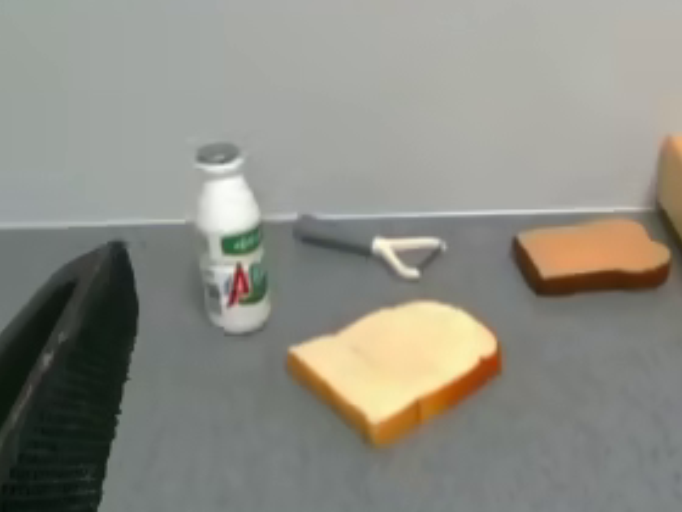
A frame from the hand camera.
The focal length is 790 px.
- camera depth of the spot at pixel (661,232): 28.6 inches
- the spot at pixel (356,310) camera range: 25.4 inches
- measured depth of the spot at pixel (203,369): 23.1 inches
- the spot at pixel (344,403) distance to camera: 20.5 inches
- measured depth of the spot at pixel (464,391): 21.1 inches
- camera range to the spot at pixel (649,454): 18.9 inches
